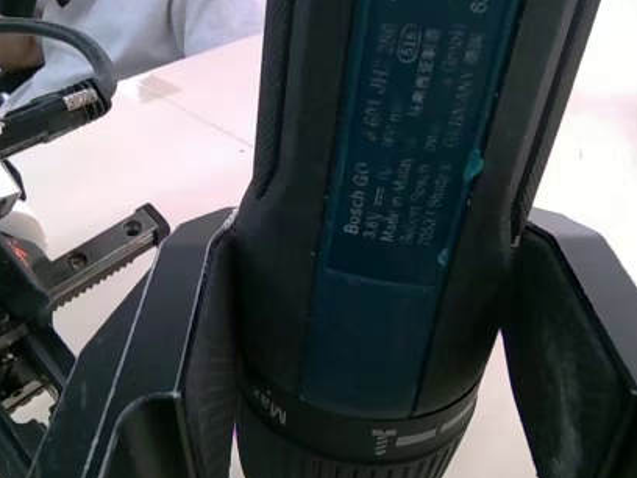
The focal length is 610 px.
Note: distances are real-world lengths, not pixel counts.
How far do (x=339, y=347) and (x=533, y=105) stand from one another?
1.44 inches

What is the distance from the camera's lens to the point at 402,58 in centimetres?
6.0

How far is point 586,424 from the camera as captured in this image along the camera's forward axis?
0.065m

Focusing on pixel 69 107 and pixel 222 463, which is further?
pixel 69 107

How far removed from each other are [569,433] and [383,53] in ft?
0.149

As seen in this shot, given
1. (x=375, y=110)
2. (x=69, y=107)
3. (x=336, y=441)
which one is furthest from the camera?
(x=69, y=107)

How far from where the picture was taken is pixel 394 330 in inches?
2.96

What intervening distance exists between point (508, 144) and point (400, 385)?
3.4 centimetres

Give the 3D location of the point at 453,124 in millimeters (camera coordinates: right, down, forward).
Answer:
(14, -12, 63)

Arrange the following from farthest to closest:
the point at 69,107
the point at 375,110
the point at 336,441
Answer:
1. the point at 69,107
2. the point at 336,441
3. the point at 375,110

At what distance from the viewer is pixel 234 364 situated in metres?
0.085

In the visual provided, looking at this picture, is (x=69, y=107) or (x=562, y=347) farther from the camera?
(x=69, y=107)

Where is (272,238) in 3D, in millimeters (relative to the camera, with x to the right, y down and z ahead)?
(-6, 0, 75)

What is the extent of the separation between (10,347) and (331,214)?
0.127m

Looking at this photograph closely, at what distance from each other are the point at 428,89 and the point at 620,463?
4.2 centimetres

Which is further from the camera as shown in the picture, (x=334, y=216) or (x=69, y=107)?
(x=69, y=107)

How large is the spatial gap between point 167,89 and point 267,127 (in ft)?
1.885

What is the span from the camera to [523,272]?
79 mm

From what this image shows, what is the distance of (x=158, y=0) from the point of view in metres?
0.861

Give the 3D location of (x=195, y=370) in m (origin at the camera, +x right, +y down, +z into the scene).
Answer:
(-0.013, 0.013, 0.064)

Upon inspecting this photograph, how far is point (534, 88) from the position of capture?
6.2 cm

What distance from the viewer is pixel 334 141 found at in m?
0.065

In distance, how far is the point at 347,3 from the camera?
0.059 metres
